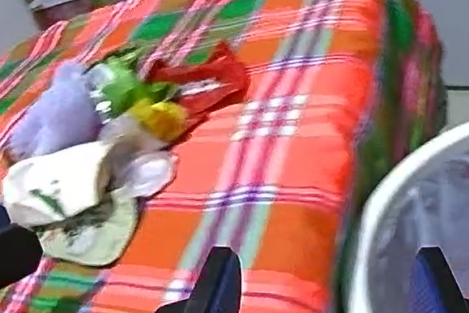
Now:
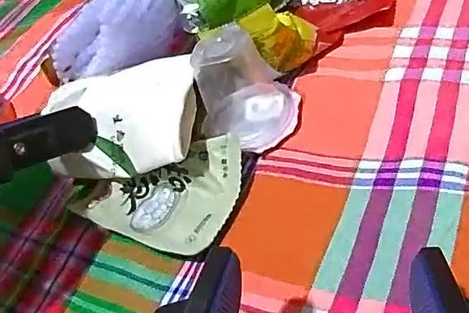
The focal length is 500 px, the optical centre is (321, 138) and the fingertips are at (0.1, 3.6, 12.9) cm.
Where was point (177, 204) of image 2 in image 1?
[98, 236]
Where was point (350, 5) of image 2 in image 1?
[216, 91]
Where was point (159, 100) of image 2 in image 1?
[82, 168]
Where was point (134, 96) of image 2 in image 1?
[64, 168]
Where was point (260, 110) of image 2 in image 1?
[150, 170]
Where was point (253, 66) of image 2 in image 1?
[146, 142]
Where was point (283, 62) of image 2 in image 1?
[163, 136]
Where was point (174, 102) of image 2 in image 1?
[91, 169]
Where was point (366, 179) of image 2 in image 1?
[213, 203]
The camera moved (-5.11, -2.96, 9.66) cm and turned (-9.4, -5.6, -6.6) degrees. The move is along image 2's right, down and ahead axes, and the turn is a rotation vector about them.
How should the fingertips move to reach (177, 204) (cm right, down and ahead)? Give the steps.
Match in image 1: (98, 236)
Lens distortion: noticeable, but triangulation still works here
Without the rotation = (98, 236) rotated by (9.4, 5.6, 6.6) degrees = (152, 129)
Disparity in y = 129 - 204 = -75 px
Pixels from centre = 129 - 138 = -9 px
Depth = (focal length × move down - pixels from centre × move ahead) / disparity = (500 × (-2.96) - (-9) × 9.66) / (-75) = (-1480 - (-86.94)) / (-75) = -1393.06 / (-75) = 18.6 cm
Right of the camera ≈ -5.5 cm
Down from the camera ≈ 2.6 cm
Offset = (right, down, depth) - fingertips = (-5.5, 2.6, 18.6) - (0.1, 3.6, 12.9) = (-5.6, -1.0, 5.7) cm
If I closed now, would that point be between the fingertips? no
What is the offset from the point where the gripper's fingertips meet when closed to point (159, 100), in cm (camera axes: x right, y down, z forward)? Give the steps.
Match in image 1: (82, 168)
Lens distortion: noticeable, but triangulation still works here
Without the rotation = (82, 168) rotated by (9.4, 5.6, 6.6) degrees = (141, 62)
Disparity in y = 62 - 100 = -38 px
Pixels from centre = 62 - 138 = -76 px
Depth = (focal length × move down - pixels from centre × move ahead) / disparity = (500 × (-2.96) - (-76) × 9.66) / (-38) = (-1480 - (-734.16)) / (-38) = -745.84 / (-38) = 19.6 cm
Right of the camera ≈ -6.6 cm
Down from the camera ≈ -1.6 cm
Offset = (right, down, depth) - fingertips = (-6.6, -1.6, 19.6) - (0.1, 3.6, 12.9) = (-6.7, -5.2, 6.7) cm
If I closed now, would that point be between the fingertips? no
